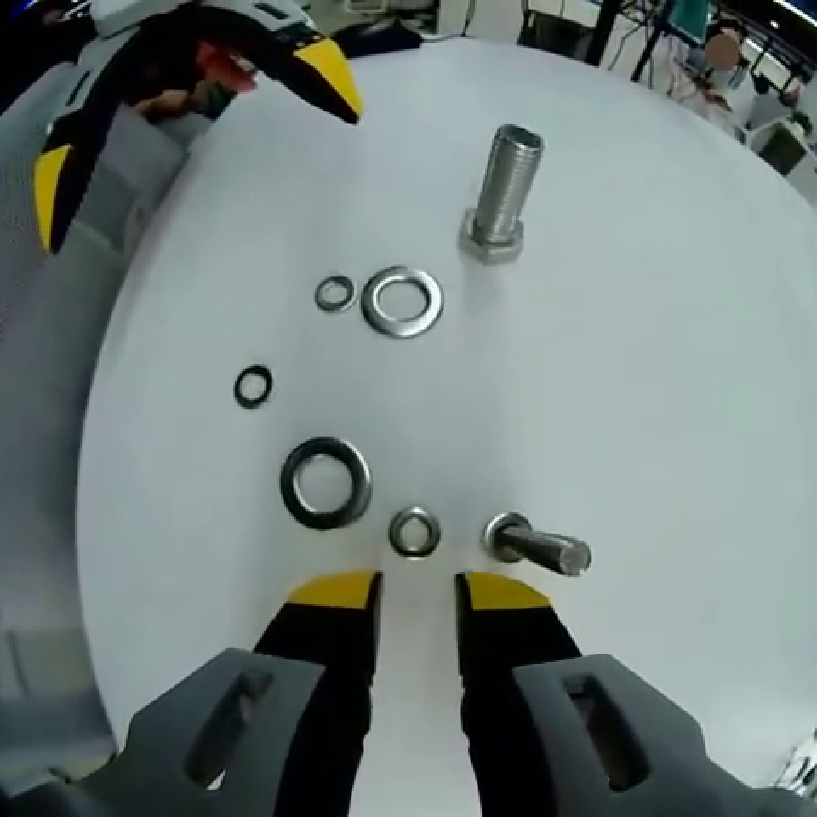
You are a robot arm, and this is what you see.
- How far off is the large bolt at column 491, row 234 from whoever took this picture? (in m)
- Approx. 0.145 m.
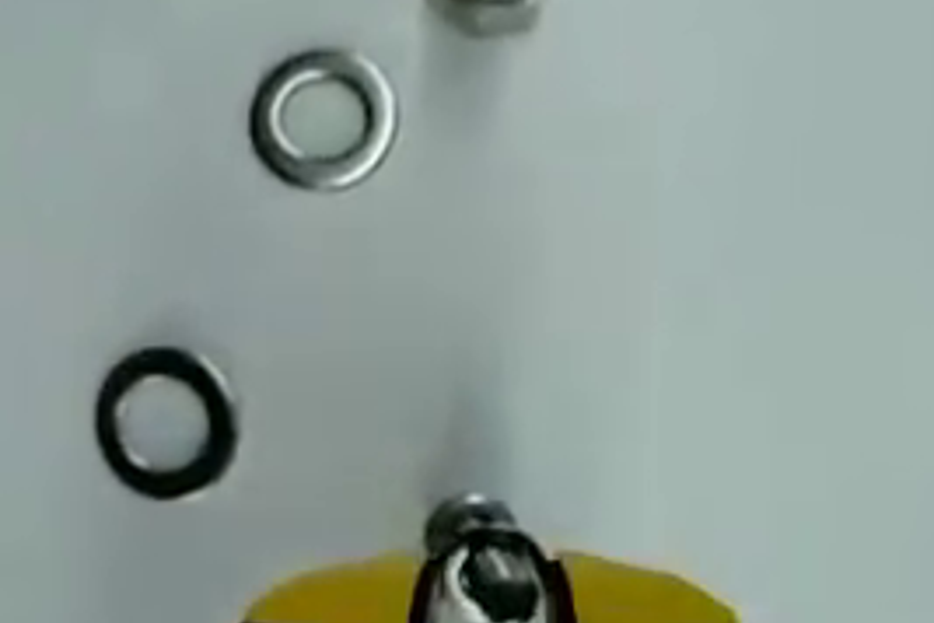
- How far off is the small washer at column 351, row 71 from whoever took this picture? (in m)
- Approx. 0.179 m.
